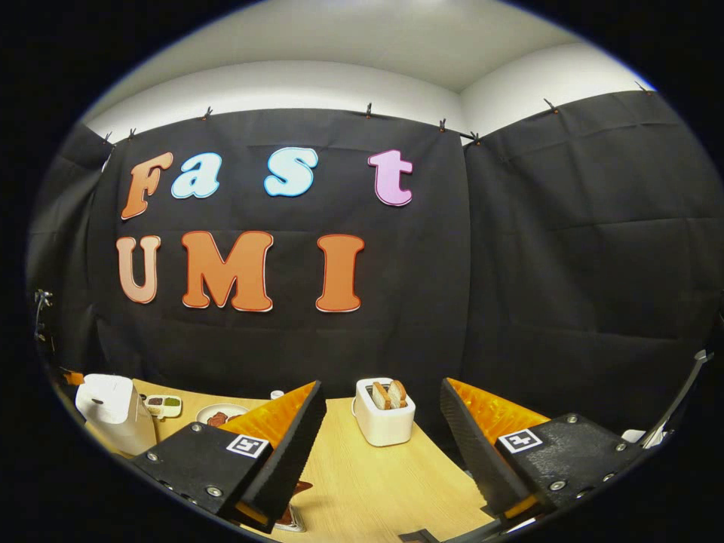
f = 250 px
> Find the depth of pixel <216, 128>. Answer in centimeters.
73.6 centimeters
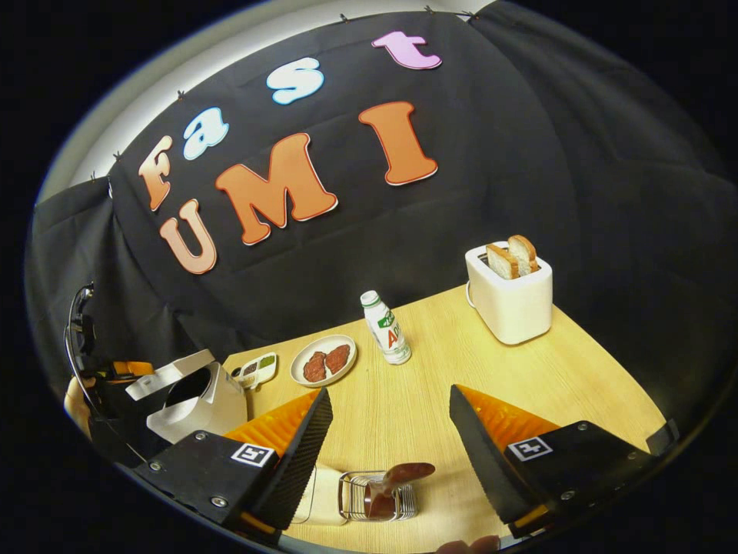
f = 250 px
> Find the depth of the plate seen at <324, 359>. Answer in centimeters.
63.5 centimeters
